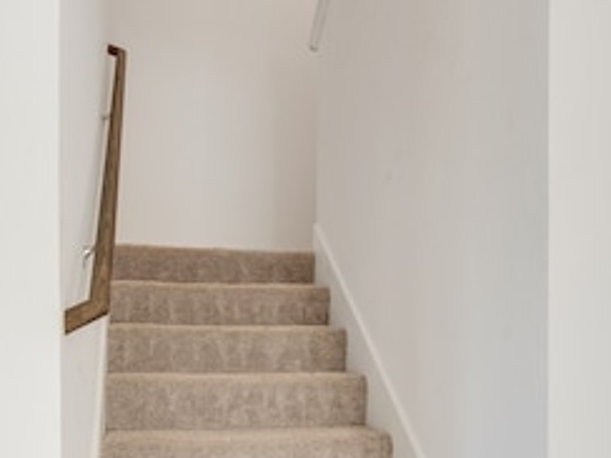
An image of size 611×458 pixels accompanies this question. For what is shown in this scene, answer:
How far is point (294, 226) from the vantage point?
421 cm

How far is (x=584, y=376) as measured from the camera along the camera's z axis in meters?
1.44

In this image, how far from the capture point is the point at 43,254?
121cm

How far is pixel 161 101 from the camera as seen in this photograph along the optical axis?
13.4ft

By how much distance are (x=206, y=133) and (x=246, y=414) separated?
221 centimetres

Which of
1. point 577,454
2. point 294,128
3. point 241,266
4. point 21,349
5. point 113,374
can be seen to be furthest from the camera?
point 294,128

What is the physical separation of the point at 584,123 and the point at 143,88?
3010mm

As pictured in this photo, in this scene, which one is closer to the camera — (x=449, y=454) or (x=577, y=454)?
(x=577, y=454)

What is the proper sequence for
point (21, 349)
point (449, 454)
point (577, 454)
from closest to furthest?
point (21, 349)
point (577, 454)
point (449, 454)

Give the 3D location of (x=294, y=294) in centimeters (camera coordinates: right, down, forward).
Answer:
(-5, 29, 294)

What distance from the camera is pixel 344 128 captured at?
2857mm

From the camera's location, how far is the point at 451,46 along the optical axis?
1.95 metres

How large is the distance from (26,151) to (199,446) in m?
1.14

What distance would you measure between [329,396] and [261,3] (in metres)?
2.72

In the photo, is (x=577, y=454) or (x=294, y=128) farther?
(x=294, y=128)

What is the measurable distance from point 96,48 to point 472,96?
1089mm

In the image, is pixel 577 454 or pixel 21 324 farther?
pixel 577 454

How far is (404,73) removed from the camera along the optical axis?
2.27 metres

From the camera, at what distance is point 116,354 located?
2.47 metres

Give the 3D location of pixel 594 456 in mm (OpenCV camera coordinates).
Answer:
(605, 483, 1418)

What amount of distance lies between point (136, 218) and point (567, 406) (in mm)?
2999

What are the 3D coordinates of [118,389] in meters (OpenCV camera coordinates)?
(-0.62, 0.54, 2.22)

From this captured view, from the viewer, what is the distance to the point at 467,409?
1730 mm
